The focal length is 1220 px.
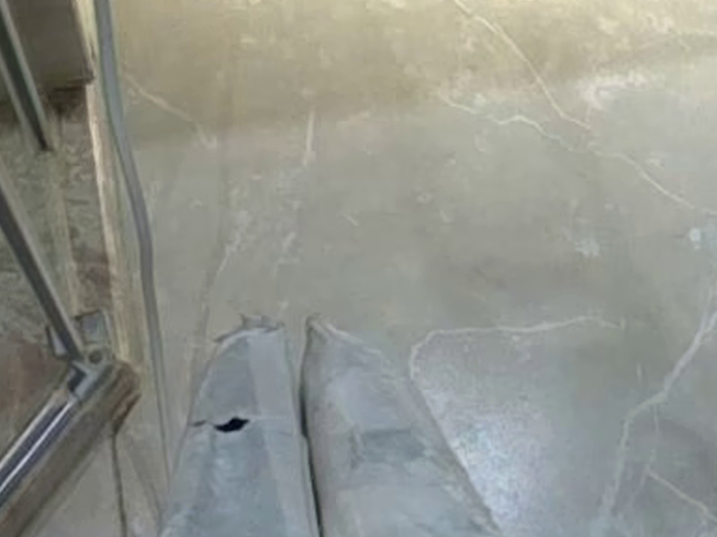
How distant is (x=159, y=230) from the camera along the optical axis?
734mm

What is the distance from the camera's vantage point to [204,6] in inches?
31.14

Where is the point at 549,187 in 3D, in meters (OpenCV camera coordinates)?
(0.110, -0.045, 0.768)

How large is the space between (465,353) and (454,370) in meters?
0.012

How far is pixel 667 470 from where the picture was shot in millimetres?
710

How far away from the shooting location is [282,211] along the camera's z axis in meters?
0.746

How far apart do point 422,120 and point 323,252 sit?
106 mm

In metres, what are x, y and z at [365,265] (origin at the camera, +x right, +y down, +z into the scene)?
(0.001, 0.000, 0.738)

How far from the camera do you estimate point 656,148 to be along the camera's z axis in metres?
0.783

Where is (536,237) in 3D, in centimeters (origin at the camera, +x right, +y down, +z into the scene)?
(10.2, -1.5, 75.5)

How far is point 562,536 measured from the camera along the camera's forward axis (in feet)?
2.263

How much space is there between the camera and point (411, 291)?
28.94 inches

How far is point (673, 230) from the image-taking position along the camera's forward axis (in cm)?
76.5

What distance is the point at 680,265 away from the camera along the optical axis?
75.7cm
